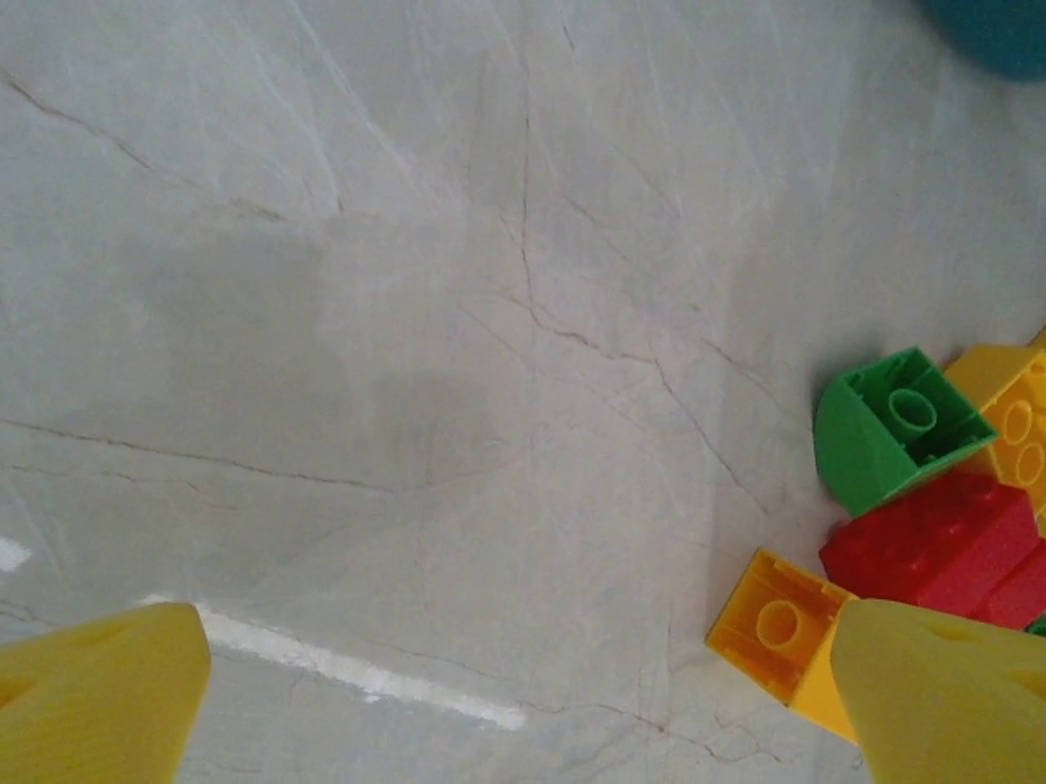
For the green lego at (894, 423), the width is 0.04 m.
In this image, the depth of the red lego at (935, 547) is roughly 0.17 m.
